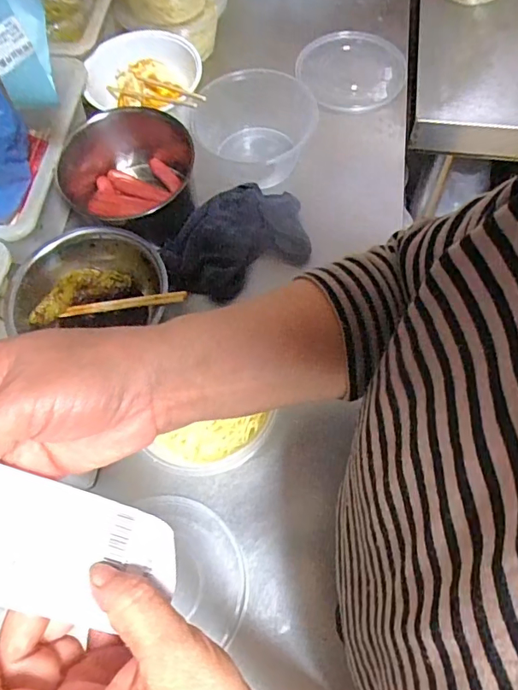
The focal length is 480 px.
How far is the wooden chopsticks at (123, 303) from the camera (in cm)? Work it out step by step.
Opposite edges: (62, 312), (187, 296)
Physical span ≈ 14.5 cm
Span in the image = √((187 - 62)² + (312 - 296)²) = 126 px
Distance from the camera = focal length × physical span / span in the image = 480 × 14.5 / 126 = 55.2 cm
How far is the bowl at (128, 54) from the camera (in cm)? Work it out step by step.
Opposite edges: (85, 84), (201, 59)
Physical span ≈ 16.6 cm
Span in the image = √((201 - 85)² + (84 - 59)²) = 119 px
Distance from the camera = focal length × physical span / span in the image = 480 × 16.6 / 119 = 67.0 cm
